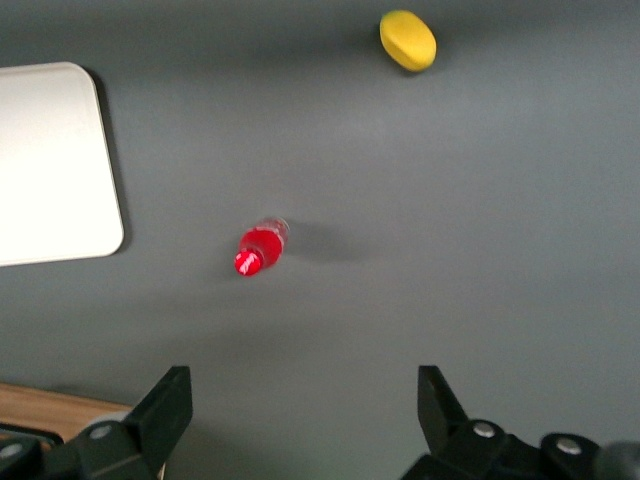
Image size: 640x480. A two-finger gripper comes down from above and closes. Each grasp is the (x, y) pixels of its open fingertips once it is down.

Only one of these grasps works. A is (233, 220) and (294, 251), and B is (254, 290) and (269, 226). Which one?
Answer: B

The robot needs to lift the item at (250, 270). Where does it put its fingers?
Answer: [[247, 226], [266, 284]]

